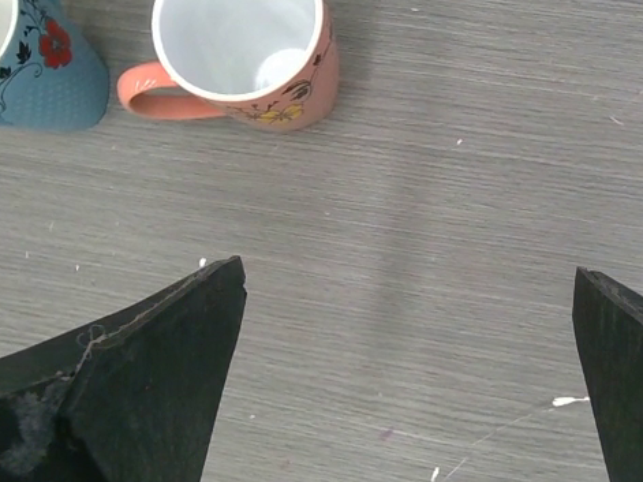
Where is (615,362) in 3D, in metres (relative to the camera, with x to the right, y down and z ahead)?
(0.059, 0.025, 0.112)

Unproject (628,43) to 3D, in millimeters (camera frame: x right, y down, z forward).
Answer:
(189, -122, 333)

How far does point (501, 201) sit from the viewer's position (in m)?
0.341

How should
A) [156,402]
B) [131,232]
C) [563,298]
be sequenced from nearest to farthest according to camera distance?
[156,402] < [563,298] < [131,232]

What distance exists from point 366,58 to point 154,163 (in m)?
0.149

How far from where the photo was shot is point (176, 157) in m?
0.389

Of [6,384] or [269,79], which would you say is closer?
[6,384]

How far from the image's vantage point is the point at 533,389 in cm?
32.8

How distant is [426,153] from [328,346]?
13.0 cm

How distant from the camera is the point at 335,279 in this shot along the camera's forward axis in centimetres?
35.9

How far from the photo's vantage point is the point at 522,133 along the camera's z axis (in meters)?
0.342

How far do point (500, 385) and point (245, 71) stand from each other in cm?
23.5

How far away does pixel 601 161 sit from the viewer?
0.330 metres

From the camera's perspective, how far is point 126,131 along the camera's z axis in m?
0.399

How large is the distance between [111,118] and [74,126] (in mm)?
23

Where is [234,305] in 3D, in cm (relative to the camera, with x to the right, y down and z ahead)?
(-2.1, 1.5, 15.0)

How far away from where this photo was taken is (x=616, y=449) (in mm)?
112

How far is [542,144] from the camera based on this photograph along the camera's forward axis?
13.35 inches

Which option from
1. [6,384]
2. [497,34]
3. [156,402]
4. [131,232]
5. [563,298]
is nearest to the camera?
[6,384]

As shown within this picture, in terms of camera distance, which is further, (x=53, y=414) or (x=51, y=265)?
(x=51, y=265)

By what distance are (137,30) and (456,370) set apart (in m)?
0.299

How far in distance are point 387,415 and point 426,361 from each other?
0.127 feet

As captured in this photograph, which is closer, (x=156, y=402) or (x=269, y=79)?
(x=156, y=402)
